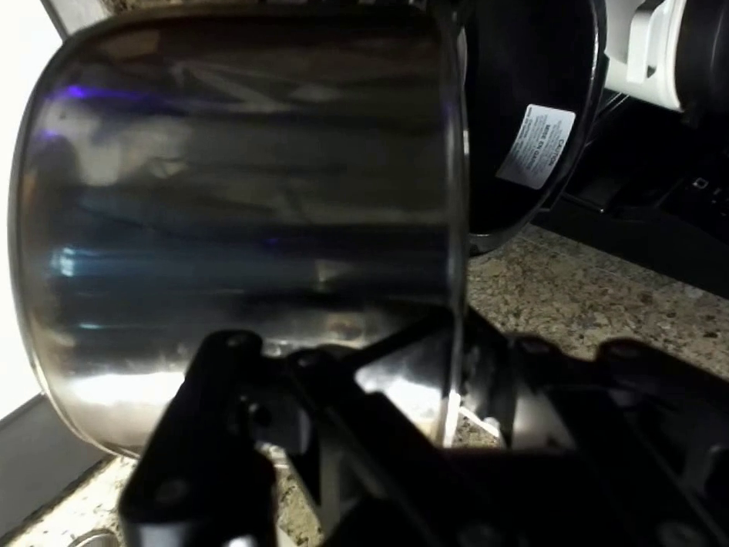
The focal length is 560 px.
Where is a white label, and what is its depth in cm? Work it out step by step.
Position in the image: (537, 147)
Endpoints: (519, 184), (554, 109)
Apparent size = sqrt((554 - 519)^2 + (184 - 109)^2) = 83 px
Real size: about 6.9 cm
Depth = focal length * real size / apparent size = 560 * 6.9 / 83 = 46.6 cm
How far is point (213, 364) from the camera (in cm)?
11.2
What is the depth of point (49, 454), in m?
0.557
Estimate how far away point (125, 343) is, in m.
0.151
